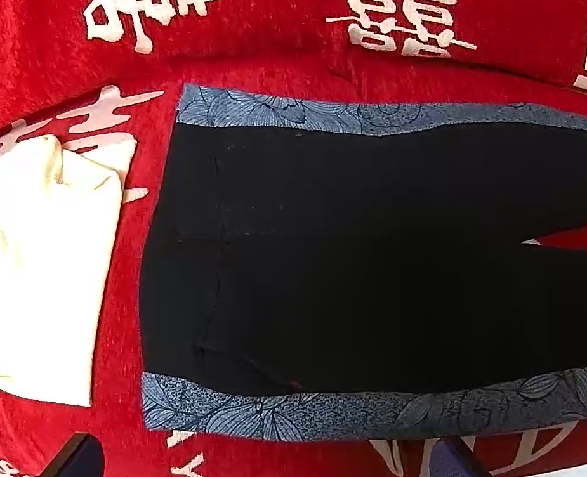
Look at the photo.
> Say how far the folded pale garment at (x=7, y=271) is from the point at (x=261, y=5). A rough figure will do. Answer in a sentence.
That's roughly 43 cm.
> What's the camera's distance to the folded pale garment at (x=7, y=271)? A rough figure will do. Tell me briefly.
Looks like 36 cm.
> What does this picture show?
It shows black pants with blue patterned side panels laid out on a red fabric with pale characters, with a cream cloth to the left and the dark tips of a gripper at the bottom edge.
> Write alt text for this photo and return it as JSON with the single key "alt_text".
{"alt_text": "Black pants with blue patterned side panels lying on a red fabric with pale printed characters, next to a cream-colored cloth."}
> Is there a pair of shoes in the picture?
No, there are no shoes in view.
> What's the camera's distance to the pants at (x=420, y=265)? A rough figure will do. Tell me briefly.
Roughly 33 cm from the viewpoint.
